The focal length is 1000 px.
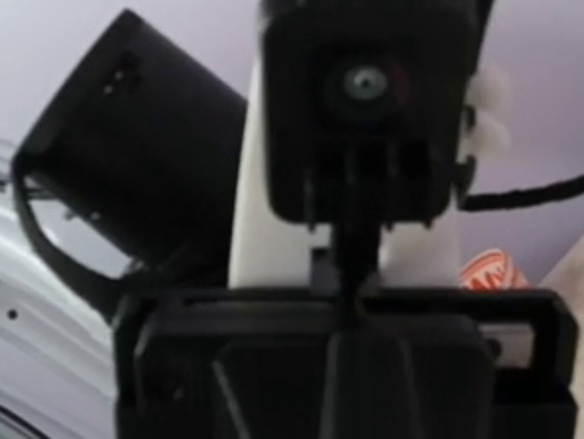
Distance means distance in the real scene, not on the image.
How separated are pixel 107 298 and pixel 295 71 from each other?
200 mm

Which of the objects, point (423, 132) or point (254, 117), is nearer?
point (423, 132)

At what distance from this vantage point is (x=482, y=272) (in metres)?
0.669

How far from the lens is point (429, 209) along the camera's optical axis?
0.595 feet

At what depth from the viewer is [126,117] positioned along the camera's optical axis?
26.5cm

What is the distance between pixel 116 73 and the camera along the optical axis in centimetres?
26.5

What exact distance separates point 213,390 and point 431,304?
2.01 inches

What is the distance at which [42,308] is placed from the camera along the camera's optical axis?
1.664ft

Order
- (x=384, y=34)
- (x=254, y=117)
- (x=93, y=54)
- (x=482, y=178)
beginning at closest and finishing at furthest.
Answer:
1. (x=384, y=34)
2. (x=254, y=117)
3. (x=93, y=54)
4. (x=482, y=178)

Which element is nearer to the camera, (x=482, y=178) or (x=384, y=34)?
(x=384, y=34)

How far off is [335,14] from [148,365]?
0.265 ft

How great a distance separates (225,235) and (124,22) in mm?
64

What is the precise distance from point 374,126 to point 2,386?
0.753m

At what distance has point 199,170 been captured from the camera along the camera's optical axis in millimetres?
271

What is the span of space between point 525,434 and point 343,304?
0.172 feet

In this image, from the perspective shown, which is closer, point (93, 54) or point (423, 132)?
point (423, 132)

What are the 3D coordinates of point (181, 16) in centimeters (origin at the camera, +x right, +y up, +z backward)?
(-8.2, 15.0, -74.0)

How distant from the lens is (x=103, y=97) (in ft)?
0.861

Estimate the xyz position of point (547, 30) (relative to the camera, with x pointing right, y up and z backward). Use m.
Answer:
(0.185, 0.140, -0.717)

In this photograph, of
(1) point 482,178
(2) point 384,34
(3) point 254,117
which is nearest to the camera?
(2) point 384,34

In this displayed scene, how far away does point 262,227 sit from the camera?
216 millimetres

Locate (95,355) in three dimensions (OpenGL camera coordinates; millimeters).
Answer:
(-104, -71, -523)

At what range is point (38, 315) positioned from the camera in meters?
0.513
